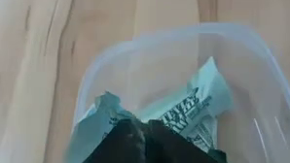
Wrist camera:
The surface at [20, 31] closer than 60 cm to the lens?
yes
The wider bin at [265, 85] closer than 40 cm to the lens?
yes
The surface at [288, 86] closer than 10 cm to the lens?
no
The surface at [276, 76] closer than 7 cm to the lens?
no
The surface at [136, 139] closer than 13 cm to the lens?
yes
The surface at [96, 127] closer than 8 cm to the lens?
no
